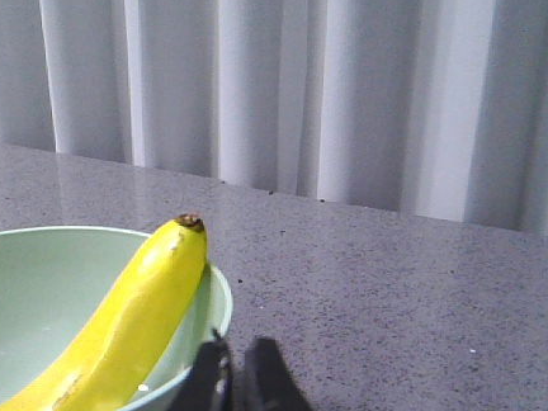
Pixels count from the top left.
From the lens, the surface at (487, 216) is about 67 cm away.
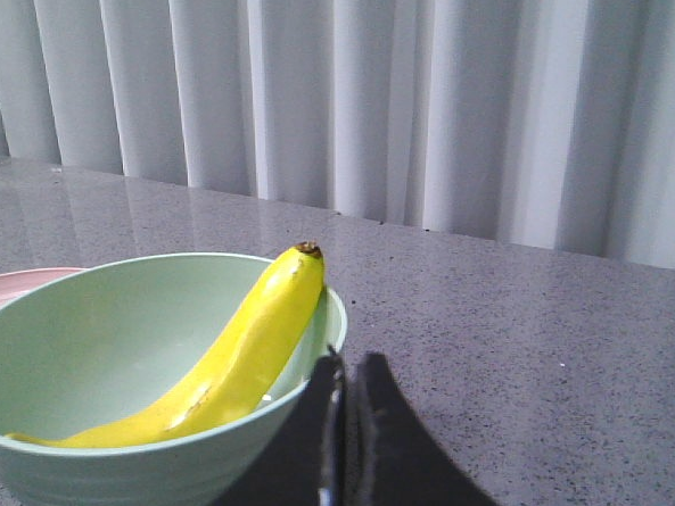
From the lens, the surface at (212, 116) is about 83 cm away.
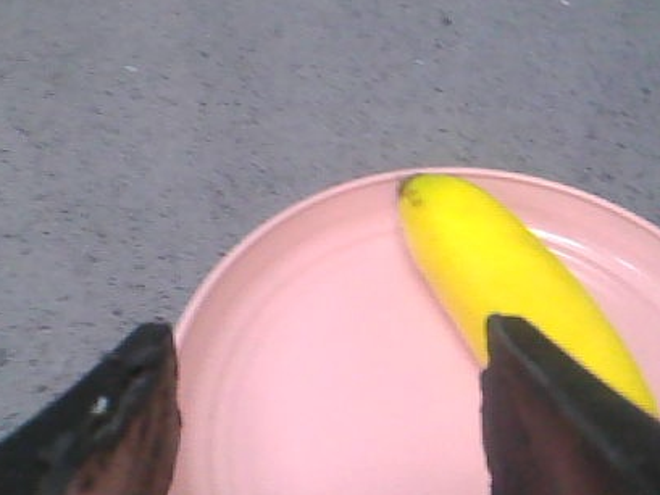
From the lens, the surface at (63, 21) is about 44 cm away.
